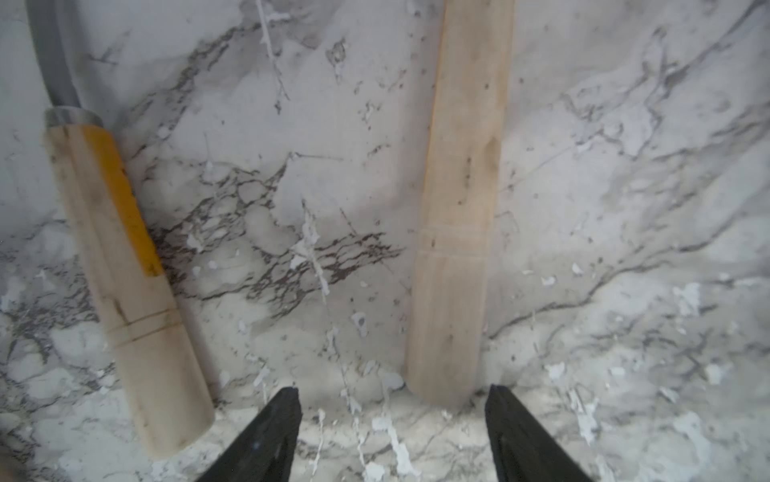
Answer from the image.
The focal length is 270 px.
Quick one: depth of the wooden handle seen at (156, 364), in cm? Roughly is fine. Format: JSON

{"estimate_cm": 11}

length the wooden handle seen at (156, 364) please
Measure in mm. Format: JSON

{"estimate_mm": 127}

